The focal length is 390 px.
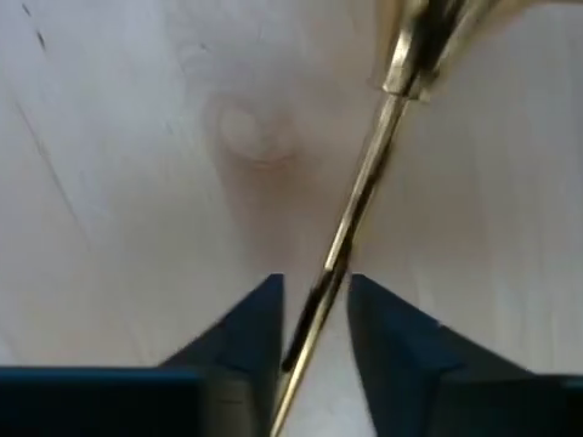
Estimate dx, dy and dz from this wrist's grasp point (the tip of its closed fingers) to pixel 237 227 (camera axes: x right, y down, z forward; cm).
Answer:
(-2.2, -1.7, 0.7)

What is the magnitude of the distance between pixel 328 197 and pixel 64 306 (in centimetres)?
9.6

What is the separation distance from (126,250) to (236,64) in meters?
0.065

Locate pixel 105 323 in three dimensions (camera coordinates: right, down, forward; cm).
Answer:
(-6.3, 3.6, 13.0)

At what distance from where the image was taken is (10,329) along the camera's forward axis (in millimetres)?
134

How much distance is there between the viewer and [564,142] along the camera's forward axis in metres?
0.103

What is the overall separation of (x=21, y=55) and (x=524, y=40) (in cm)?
13.2

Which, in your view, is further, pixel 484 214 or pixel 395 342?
pixel 484 214

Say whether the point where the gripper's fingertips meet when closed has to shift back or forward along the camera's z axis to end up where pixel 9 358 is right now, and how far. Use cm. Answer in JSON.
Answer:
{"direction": "forward", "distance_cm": 2.8}

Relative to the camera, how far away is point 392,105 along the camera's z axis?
0.104 m

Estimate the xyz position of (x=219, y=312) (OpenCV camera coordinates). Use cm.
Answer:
(-2.3, 3.0, 12.6)

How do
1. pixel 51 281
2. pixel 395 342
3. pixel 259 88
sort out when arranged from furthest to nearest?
pixel 51 281
pixel 259 88
pixel 395 342

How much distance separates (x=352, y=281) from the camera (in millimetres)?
101

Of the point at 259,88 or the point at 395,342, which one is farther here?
the point at 259,88

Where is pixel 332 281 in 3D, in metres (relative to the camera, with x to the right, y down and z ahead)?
(0.012, 0.019, 0.119)

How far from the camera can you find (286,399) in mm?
133

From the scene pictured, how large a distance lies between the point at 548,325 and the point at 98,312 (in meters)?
0.142

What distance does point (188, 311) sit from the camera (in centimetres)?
12.6

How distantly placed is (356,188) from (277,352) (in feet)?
0.165

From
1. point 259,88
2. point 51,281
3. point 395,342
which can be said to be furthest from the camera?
point 51,281

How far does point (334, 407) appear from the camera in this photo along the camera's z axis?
13.3cm

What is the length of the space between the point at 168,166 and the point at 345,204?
5.2cm

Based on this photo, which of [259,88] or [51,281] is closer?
[259,88]

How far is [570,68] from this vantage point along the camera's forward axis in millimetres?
98

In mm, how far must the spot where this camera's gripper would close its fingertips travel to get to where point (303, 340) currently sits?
25

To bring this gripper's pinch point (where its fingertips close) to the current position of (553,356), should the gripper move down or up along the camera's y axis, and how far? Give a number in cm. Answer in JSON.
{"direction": "down", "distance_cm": 2.2}

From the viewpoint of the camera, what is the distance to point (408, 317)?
0.254 ft
